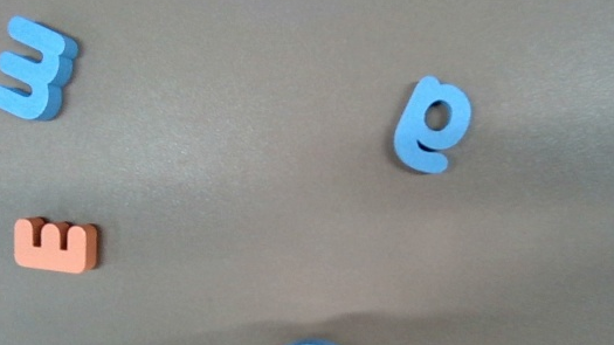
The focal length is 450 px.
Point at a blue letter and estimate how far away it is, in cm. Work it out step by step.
Location: (419, 143)
Endpoints: (411, 168), (452, 85)
Span in pixels = √((452 - 411)² + (168 - 85)²) = 93 px
Actual span ≈ 3.4 cm
Distance = focal length · actual span / span in pixels = 450 · 3.4 / 93 = 16.5 cm
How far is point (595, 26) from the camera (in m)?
0.168
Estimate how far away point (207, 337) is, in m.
0.195
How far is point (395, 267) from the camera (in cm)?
18.6
